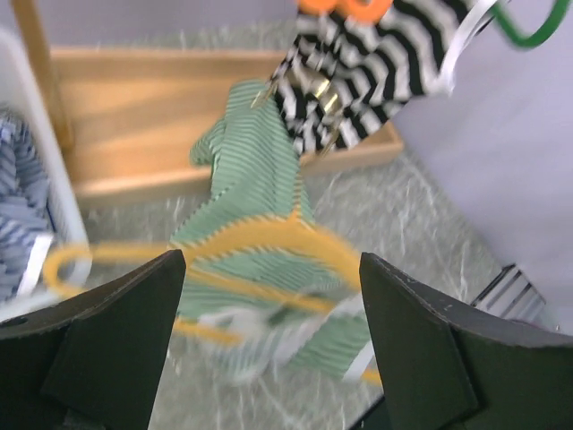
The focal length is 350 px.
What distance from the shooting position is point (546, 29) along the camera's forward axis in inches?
12.47

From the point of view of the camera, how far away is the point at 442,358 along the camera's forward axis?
71mm

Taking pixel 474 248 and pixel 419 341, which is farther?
pixel 474 248

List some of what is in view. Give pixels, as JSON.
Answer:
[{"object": "blurred hanger", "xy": [269, 235]}]

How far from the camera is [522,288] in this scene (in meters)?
0.68

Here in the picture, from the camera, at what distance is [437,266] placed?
63.2 centimetres

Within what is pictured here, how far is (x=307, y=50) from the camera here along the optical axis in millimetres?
522

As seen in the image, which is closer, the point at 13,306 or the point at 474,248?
the point at 13,306

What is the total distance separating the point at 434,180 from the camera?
728 millimetres

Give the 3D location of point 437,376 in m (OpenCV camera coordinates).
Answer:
(0.032, 0.034, 0.074)

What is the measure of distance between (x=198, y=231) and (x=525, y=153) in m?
0.57

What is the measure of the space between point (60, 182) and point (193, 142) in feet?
0.74

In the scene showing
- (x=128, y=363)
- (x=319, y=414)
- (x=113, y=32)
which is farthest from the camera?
(x=113, y=32)

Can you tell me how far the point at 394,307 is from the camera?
0.335 ft

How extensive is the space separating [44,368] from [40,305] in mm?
311

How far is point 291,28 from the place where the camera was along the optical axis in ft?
2.53

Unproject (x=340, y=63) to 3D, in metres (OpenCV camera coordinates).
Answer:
(0.077, -0.214, 0.484)
